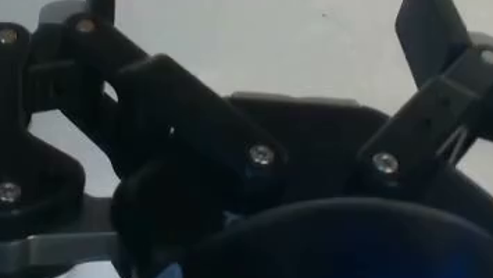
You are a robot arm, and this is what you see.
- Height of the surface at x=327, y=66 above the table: 0 cm
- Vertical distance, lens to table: 49 cm
